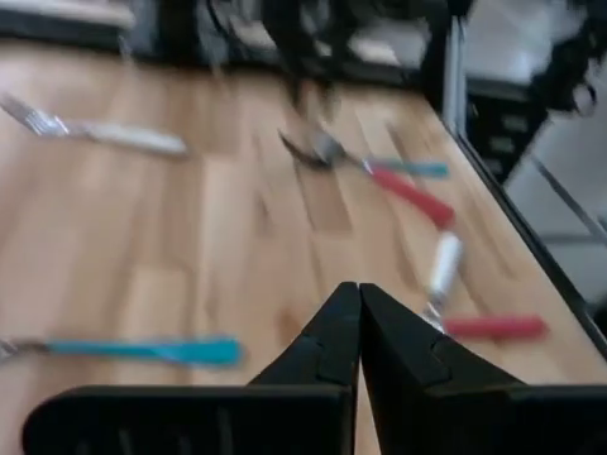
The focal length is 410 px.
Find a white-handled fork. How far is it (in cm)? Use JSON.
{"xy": [44, 124], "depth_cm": 39.2}
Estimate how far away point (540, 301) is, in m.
0.356
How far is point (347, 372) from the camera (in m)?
0.061
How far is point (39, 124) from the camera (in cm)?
39.0
